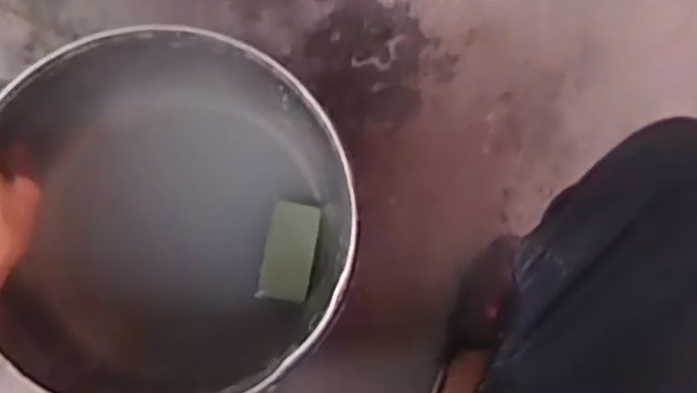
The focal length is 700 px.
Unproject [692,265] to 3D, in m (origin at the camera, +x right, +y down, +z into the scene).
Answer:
(0.273, 0.055, 0.558)

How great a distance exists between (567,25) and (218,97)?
1.702 feet

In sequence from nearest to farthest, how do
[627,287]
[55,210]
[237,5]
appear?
[627,287] → [55,210] → [237,5]

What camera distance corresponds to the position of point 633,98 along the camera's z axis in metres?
0.944

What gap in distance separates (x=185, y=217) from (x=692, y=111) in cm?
66.6

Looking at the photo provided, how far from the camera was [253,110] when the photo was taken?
698mm

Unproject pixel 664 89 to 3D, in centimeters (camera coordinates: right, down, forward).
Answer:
(41.8, -14.1, 93.2)

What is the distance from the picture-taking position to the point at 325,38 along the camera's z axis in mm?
934

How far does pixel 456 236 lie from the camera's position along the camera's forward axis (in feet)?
3.058

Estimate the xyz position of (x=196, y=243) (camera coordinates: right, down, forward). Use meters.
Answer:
(-0.155, 0.048, 0.718)

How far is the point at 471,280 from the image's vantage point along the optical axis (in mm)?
871

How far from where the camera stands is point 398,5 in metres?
0.949

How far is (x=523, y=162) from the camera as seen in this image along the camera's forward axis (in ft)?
3.102

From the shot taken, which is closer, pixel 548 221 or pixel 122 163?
pixel 548 221

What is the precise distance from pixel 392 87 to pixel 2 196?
56.7 cm

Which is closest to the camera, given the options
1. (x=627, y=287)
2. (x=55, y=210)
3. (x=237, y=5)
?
(x=627, y=287)

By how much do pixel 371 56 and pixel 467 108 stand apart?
5.80 inches

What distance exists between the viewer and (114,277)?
70.2cm

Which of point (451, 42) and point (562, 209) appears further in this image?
point (451, 42)

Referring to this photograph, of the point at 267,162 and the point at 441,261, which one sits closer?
the point at 267,162

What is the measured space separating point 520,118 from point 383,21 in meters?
0.227

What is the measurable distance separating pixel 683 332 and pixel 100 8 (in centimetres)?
76.2

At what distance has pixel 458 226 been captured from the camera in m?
0.934
